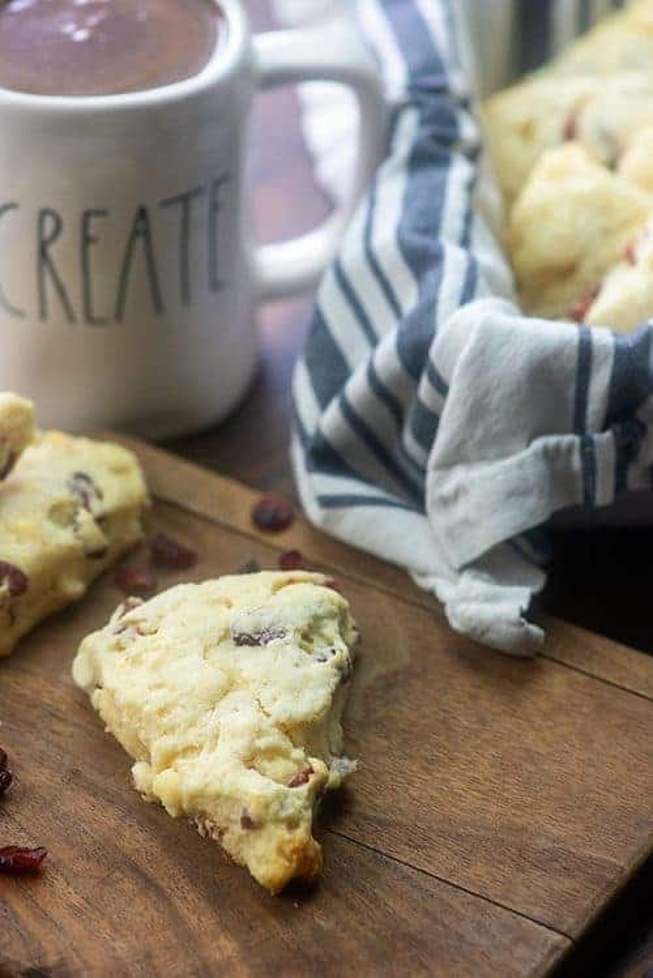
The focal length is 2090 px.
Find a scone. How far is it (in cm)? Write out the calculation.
Location: (233, 708)
Edges: (183, 585), (301, 878)
Size in the image = √((301 - 183)² + (878 - 585)²) = 316 px
Real size ≈ 8.2 cm
Distance = focal length · real size / size in the image = 2090 · 8.2 / 316 = 54.2 cm
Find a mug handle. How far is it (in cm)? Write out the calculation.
Location: (366, 86)
Edges: (301, 290), (332, 24)
Size in the image = √((332 - 301)² + (290 - 24)²) = 268 px
Real size ≈ 8.6 cm
Distance = focal length · real size / size in the image = 2090 · 8.6 / 268 = 67.1 cm
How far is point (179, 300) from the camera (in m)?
0.642
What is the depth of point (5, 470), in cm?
59.6
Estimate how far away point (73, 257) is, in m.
0.622
